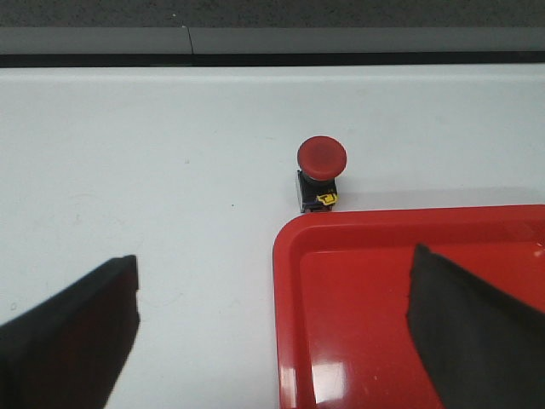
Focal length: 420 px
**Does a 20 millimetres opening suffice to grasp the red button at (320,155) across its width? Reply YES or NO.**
NO.

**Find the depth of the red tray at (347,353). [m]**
0.325 metres.

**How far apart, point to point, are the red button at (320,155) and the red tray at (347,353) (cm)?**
15.4 centimetres.

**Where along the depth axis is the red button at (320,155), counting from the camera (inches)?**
12.7 inches.

